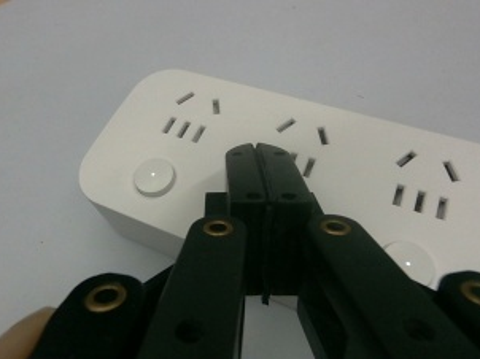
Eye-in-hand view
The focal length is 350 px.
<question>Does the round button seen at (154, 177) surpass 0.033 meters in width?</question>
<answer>no</answer>
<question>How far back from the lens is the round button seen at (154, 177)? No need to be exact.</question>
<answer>0.12 meters</answer>
